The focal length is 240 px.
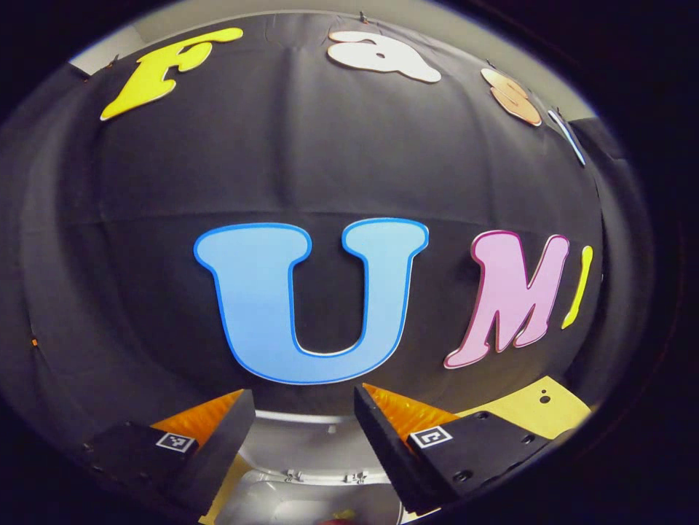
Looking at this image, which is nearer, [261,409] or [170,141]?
[170,141]

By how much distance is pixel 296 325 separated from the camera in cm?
34.6

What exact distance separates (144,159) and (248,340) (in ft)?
1.321

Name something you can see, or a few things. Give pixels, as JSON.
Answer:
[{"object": "raised lid", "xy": [303, 445]}, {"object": "table", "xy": [536, 412]}]

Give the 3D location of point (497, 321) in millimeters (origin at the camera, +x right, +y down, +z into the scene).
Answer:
(325, 134, 411)

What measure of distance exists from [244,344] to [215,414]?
0.943 feet

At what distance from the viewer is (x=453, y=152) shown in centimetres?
33.6

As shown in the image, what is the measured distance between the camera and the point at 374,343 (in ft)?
1.238

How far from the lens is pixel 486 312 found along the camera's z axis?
40.2 cm

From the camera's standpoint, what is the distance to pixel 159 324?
11.79 inches

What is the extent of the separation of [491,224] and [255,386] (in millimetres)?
562

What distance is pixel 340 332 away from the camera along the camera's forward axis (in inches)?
14.32

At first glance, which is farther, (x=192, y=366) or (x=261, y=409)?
(x=261, y=409)

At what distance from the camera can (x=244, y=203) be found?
29.7 centimetres

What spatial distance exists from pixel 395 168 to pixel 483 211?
183mm

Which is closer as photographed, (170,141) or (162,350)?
(170,141)

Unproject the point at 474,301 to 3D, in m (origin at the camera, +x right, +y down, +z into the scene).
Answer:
(0.242, 0.080, 0.394)

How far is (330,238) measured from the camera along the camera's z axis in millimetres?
332
